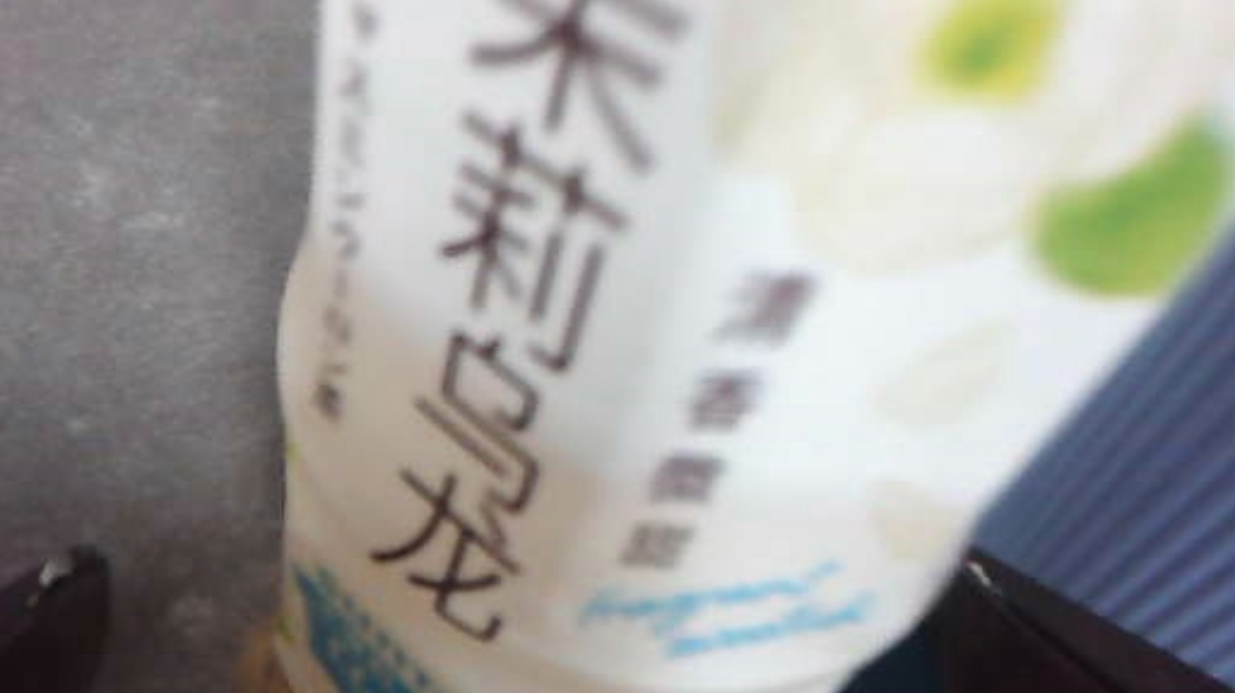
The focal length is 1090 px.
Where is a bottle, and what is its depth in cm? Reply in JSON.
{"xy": [694, 335], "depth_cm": 5.7}
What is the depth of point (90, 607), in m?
0.12
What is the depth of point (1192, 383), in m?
0.14
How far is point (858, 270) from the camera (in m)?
0.05
